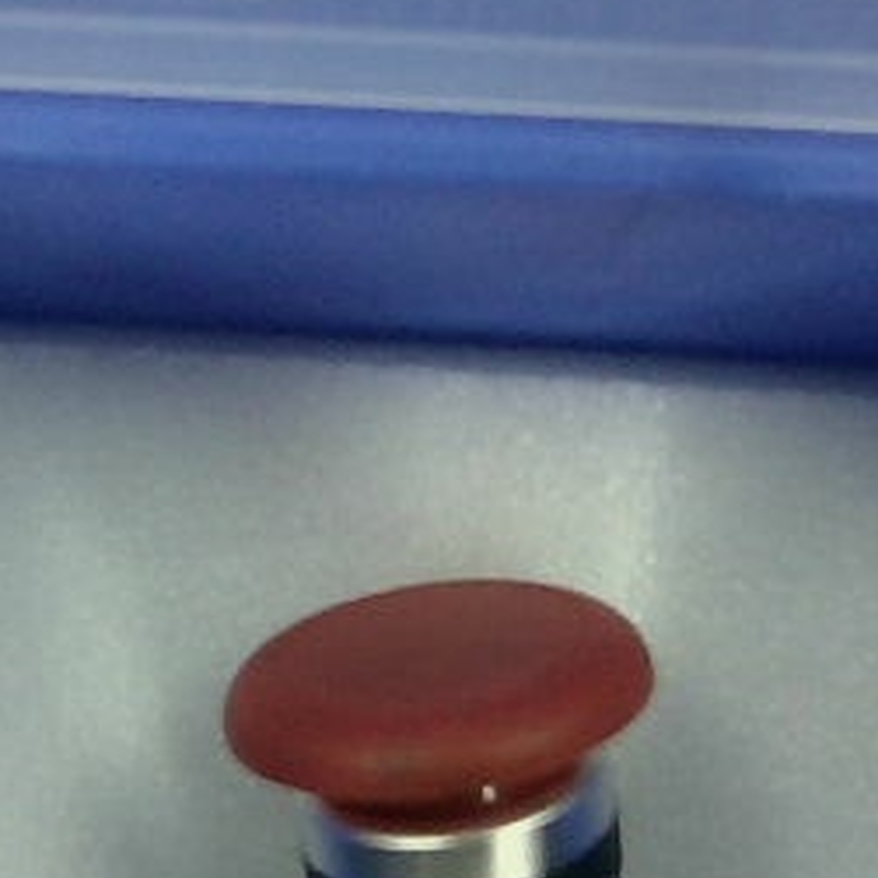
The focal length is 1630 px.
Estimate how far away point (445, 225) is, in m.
0.135
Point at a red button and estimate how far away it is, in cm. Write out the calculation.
Location: (428, 704)
Edges: (229, 704), (641, 704)
Apparent size = 641 − 229 = 412 px
Actual size ≈ 3.8 cm
Distance = focal length × actual size ÷ apparent size = 1630 × 3.8 ÷ 412 = 15.0 cm
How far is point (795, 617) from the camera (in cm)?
16.8
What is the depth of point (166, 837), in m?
0.175
